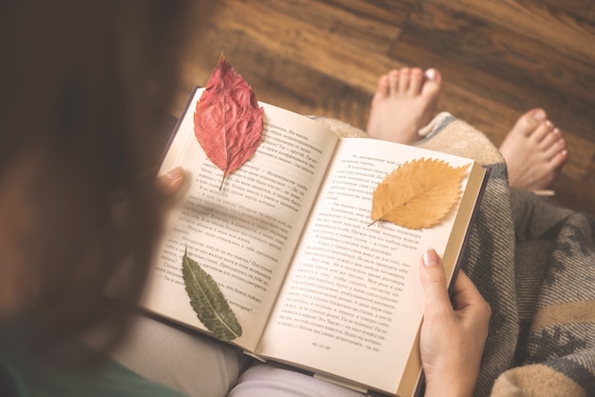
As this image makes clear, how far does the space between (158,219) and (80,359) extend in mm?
181

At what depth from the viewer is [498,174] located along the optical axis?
33.4 inches

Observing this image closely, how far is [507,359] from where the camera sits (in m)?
0.76

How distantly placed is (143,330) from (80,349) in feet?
0.51

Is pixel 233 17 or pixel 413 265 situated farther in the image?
pixel 233 17

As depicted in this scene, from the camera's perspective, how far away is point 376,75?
1.20 m

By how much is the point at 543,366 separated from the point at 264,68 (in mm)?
782

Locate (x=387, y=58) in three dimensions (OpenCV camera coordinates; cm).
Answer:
(19, -30, 120)

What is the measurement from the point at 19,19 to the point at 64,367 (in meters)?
0.33

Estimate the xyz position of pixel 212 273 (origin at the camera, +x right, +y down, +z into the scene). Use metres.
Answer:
(-0.10, 0.09, 0.69)

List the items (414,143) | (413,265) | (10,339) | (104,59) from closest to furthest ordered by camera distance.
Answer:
(104,59)
(10,339)
(413,265)
(414,143)

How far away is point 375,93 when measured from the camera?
1172mm

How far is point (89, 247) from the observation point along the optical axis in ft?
1.43

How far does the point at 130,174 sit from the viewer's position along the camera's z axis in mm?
393

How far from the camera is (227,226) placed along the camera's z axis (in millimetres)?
708

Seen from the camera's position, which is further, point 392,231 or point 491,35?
point 491,35

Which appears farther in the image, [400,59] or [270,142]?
[400,59]

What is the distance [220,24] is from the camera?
1.21 meters

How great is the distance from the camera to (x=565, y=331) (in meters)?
0.77

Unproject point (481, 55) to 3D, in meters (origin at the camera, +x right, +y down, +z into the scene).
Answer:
(0.39, -0.30, 1.19)

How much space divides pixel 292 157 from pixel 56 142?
41 cm

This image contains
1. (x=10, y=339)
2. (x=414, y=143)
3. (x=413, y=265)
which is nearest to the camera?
(x=10, y=339)

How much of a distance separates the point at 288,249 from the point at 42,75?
0.43m
